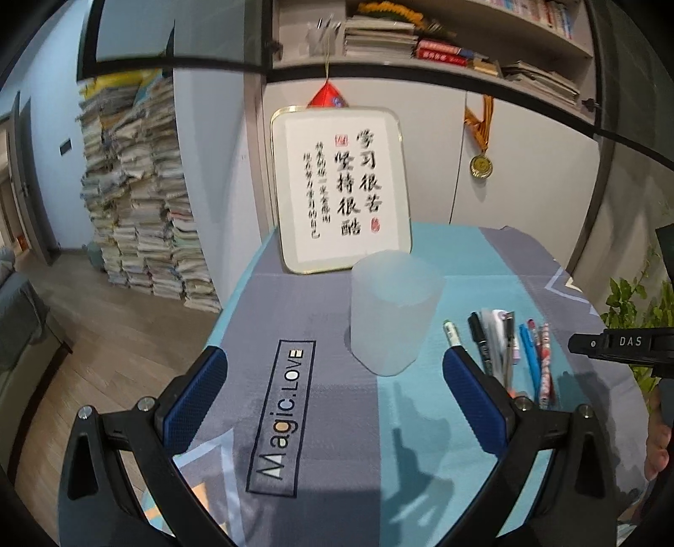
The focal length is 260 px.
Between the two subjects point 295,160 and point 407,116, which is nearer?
point 295,160

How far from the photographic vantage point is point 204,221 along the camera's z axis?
699mm

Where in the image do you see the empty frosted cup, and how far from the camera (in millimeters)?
[394, 311], 184 millimeters

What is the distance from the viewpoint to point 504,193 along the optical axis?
0.590 metres

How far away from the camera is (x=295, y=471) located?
15.1 cm

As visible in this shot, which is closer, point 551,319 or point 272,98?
point 551,319

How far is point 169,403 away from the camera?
0.061m

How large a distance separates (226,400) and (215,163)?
23.94 inches

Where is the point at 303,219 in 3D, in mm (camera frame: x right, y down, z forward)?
(-47, -74, 340)

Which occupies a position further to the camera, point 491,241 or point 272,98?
point 272,98

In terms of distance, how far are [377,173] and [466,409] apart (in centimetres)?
33.1

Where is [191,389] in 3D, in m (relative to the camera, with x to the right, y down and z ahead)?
(-0.050, 0.039, 0.072)

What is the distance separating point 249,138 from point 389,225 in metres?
0.442

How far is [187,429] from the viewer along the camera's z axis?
0.210 feet

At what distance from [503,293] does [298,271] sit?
0.296m

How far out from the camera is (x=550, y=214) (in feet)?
1.932

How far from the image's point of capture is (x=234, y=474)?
0.142 metres

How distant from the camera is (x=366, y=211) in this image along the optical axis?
35.4cm
